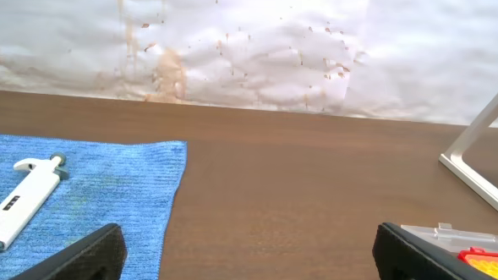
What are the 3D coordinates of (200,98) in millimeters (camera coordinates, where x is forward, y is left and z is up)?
(602, 106, 91)

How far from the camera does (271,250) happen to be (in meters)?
0.294

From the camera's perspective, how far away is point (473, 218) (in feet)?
1.242

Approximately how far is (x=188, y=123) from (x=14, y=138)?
27.4cm

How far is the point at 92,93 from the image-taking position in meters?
0.581

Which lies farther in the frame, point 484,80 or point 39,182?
point 484,80

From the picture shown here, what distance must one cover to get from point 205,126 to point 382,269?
17.98 inches

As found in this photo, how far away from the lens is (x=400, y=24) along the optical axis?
1.833 feet

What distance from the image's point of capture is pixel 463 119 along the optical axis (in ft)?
2.200

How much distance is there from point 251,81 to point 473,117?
1.799ft

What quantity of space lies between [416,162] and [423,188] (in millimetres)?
79

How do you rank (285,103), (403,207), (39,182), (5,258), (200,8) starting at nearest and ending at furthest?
(5,258) → (39,182) → (403,207) → (200,8) → (285,103)

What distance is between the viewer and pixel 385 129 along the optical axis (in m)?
0.600

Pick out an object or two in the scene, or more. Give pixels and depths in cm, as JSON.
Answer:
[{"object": "cloth", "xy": [123, 188], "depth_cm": 34.4}, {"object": "pale stained wall", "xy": [249, 44], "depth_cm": 55.7}, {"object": "pipette", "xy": [16, 207], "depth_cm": 28.1}]

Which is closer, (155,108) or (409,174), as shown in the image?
(409,174)

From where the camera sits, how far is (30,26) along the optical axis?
513 millimetres

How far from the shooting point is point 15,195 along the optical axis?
29.3cm

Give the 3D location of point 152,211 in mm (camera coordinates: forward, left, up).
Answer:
(318, 113, -83)
